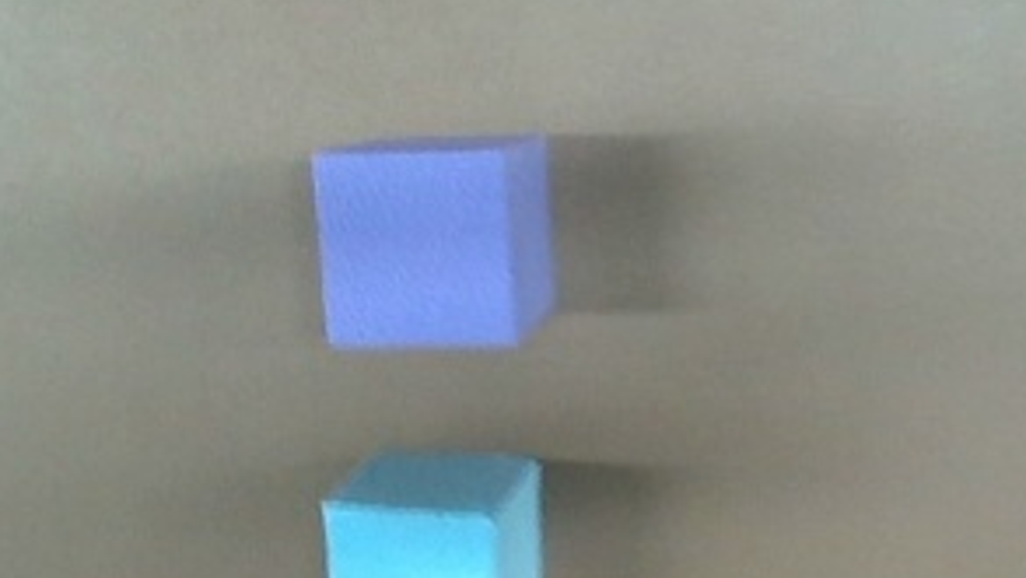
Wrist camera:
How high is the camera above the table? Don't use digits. forty-five centimetres
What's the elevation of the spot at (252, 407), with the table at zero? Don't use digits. zero centimetres
